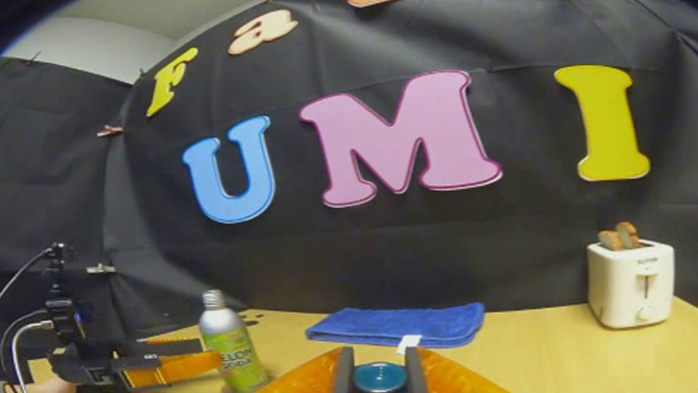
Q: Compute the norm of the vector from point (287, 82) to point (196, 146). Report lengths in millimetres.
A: About 348 mm apart.
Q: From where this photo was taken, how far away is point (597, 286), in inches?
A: 12 in from the camera.
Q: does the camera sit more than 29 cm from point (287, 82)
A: yep
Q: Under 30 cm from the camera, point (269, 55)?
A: nope
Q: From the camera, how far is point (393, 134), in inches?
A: That's 21 in.
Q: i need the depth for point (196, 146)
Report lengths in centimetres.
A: The depth is 75 cm.
